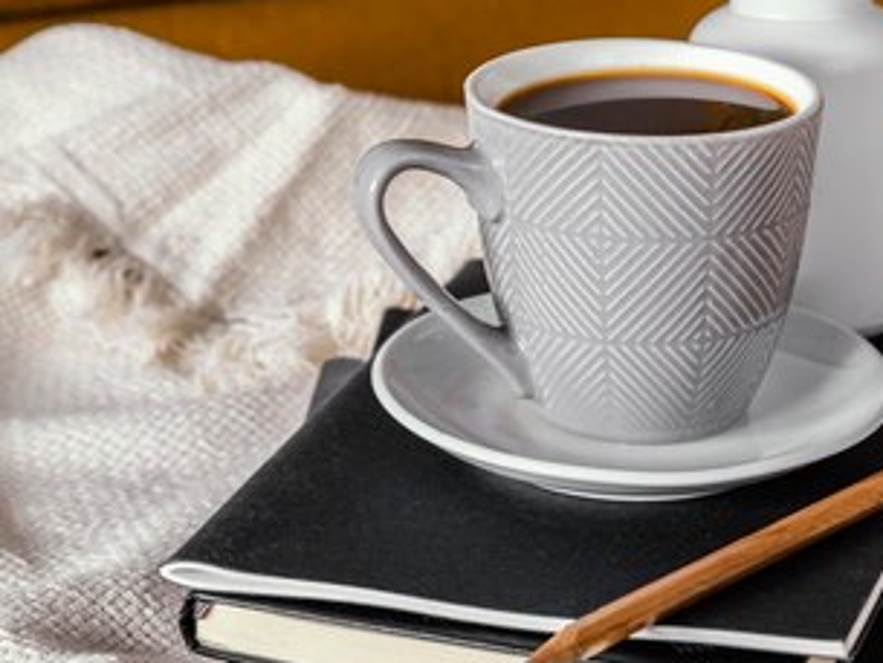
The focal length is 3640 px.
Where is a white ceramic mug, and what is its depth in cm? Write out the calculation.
Pixel: (623, 241)
Edges: (374, 149), (786, 305)
Apparent size = √((786 - 374)² + (305 - 149)²) = 441 px
Physical size ≈ 12.1 cm
Depth = focal length · physical size / apparent size = 3640 · 12.1 / 441 = 99.9 cm
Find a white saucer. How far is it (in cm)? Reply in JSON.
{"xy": [554, 458], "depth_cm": 100.0}
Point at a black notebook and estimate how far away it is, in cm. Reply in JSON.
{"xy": [560, 542], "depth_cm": 96.7}
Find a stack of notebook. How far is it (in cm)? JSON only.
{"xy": [502, 563], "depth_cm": 95.7}
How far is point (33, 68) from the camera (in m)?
1.40
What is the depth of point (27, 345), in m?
1.28
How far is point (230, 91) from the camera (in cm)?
136.8
